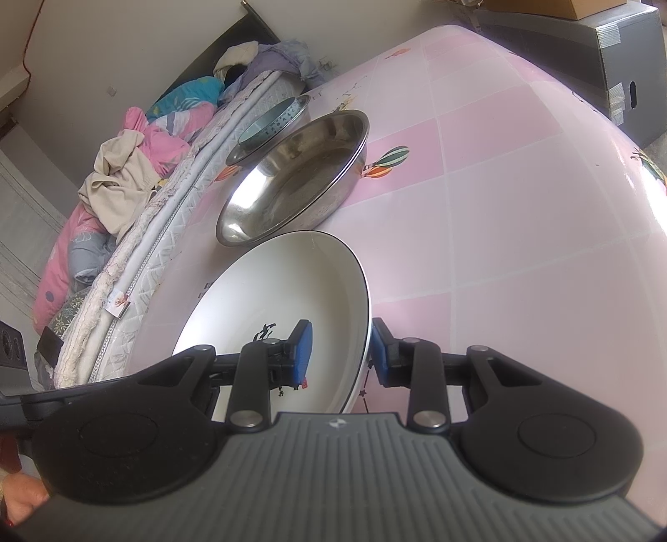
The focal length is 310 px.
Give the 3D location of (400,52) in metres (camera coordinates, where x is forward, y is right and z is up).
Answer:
(0.513, 0.124, 0.395)

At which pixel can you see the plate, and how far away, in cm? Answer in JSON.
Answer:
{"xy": [284, 292], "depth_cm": 19.6}

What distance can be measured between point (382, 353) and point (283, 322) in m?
0.101

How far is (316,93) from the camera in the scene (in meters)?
0.636

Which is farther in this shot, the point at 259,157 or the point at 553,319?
the point at 259,157

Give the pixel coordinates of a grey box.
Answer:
(625,63)

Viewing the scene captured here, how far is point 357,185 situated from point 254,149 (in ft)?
0.720

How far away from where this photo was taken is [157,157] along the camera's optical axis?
103.8 cm

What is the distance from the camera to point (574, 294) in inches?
4.61

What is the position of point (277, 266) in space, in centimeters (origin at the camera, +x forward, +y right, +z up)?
(20.2, -3.9, -0.8)

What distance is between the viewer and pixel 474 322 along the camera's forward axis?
0.467 ft

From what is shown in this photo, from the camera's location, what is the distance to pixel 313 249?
18.7 centimetres

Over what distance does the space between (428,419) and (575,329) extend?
0.103m

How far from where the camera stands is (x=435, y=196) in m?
0.218

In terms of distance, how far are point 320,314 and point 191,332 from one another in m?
0.097

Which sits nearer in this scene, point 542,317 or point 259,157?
point 542,317

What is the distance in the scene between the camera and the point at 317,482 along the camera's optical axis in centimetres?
4.0

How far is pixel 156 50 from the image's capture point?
5.522 ft

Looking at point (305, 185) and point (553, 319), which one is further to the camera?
point (305, 185)
